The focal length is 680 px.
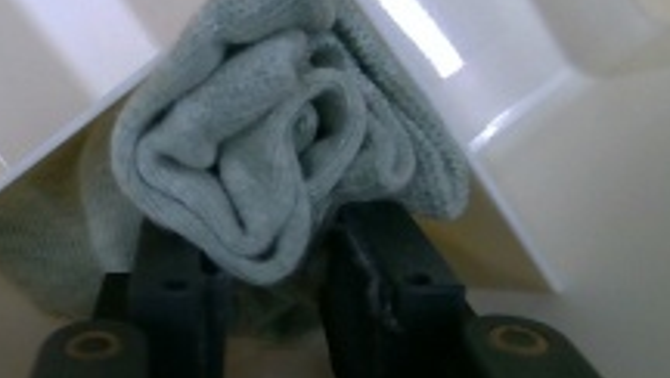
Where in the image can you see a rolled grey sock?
(274, 147)

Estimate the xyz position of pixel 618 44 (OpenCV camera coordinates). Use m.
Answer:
(0.056, -0.029, 0.149)

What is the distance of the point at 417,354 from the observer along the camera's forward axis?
73 millimetres

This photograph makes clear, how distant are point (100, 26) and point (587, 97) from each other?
0.10 metres

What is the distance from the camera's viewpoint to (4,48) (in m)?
0.12

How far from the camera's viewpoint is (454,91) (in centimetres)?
14.2

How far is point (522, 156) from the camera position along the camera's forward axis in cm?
14.6

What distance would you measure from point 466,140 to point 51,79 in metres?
0.08

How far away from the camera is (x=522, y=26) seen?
0.471ft

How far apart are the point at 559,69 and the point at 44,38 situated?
10.2cm

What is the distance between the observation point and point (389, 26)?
13.7cm

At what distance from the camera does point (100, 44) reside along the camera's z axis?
12.1 cm

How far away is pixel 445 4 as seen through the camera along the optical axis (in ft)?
0.46

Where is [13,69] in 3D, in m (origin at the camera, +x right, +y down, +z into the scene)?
(-0.060, -0.022, 0.118)
